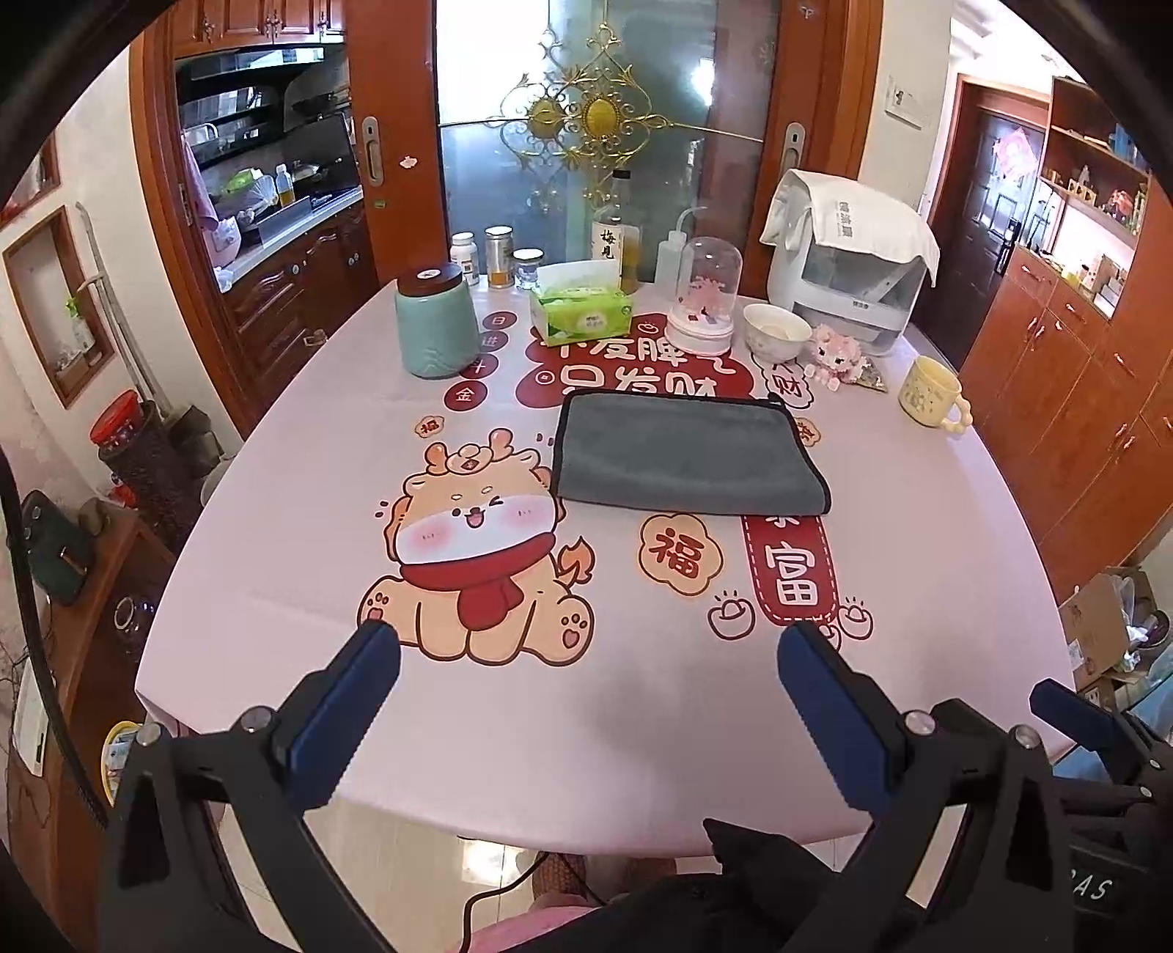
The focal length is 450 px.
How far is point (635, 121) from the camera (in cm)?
58.9
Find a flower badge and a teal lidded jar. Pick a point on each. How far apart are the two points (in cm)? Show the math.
Flower badge: at (679, 554), depth ≈ 41.5 cm
Teal lidded jar: at (433, 323), depth ≈ 51.7 cm
Offset across the image ≈ 38.9 cm
Depth offset = 51.7 − 41.5 = 10.2 cm
Distance = √(offset across the image² + depth offset²) = √(38.9² + 10.2²) = 40.2 cm
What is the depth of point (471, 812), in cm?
26.3
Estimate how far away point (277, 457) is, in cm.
48.4
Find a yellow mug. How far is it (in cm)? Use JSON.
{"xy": [932, 393], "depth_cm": 52.5}
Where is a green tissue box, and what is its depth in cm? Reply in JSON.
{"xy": [580, 312], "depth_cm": 60.2}
